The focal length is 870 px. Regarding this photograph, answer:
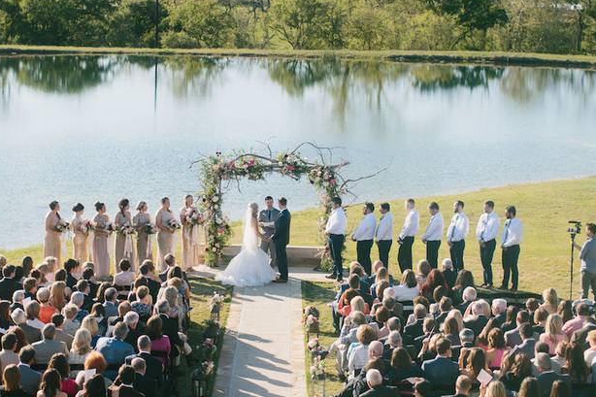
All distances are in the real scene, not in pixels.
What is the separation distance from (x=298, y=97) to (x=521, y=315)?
45.6 meters

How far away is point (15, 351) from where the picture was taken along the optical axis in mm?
10043

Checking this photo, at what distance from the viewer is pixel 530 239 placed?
71.3ft

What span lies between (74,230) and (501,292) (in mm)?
8267

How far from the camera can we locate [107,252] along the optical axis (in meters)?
17.3

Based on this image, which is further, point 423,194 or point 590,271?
point 423,194

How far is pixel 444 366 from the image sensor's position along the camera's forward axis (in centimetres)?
1005

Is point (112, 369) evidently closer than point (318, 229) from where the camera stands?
Yes

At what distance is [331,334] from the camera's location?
1372cm

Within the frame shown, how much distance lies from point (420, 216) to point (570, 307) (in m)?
12.2

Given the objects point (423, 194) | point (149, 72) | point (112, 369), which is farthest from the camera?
point (149, 72)

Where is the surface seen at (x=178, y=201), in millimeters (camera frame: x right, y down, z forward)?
(-3682, 87, 26641)

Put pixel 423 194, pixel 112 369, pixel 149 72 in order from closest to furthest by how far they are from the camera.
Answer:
1. pixel 112 369
2. pixel 423 194
3. pixel 149 72

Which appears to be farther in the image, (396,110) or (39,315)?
(396,110)

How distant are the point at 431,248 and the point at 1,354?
969 cm

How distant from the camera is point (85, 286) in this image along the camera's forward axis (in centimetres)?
1252

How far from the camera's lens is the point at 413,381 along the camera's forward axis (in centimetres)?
988

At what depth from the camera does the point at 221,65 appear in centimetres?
7301

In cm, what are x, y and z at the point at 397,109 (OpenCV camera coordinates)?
(590, -531, 5173)

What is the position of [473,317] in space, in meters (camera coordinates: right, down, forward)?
(2.29, 1.56, 11.52)

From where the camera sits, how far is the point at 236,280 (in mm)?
16499

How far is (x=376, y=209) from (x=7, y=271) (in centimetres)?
1522

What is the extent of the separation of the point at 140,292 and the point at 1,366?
2.41 metres
